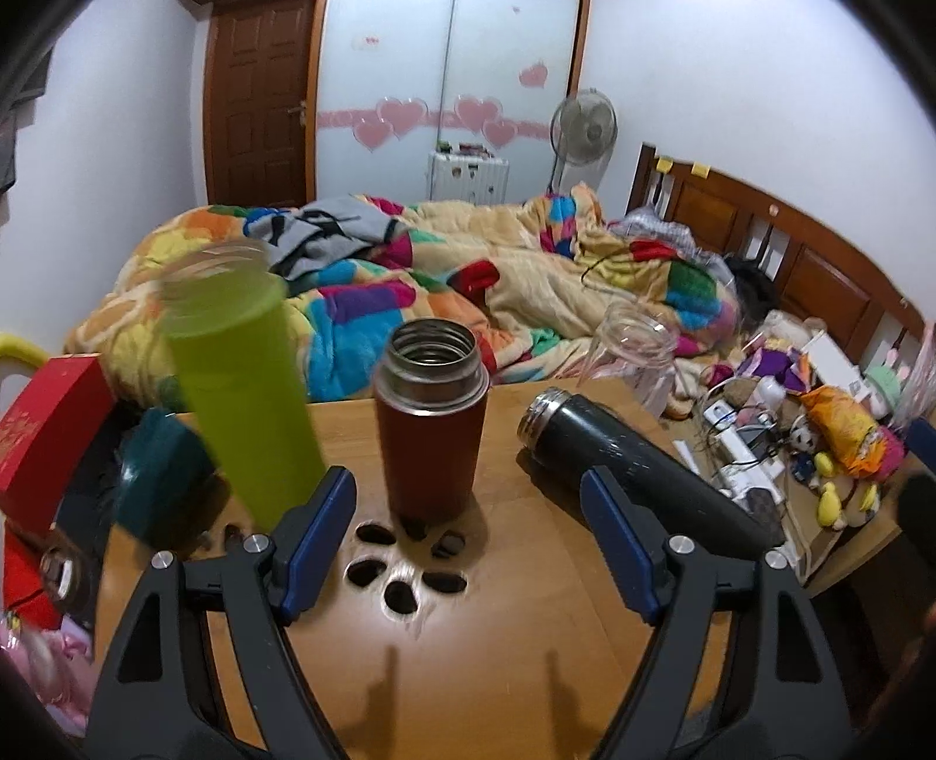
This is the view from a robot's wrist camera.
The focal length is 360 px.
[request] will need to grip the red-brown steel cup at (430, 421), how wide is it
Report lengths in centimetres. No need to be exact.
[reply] 6 cm
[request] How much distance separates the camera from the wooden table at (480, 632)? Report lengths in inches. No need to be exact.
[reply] 7 in
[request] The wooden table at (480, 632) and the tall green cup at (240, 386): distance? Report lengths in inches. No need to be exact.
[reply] 7 in
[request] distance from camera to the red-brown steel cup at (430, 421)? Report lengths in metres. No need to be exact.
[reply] 0.17 m
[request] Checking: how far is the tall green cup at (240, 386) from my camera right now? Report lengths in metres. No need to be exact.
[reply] 0.13 m
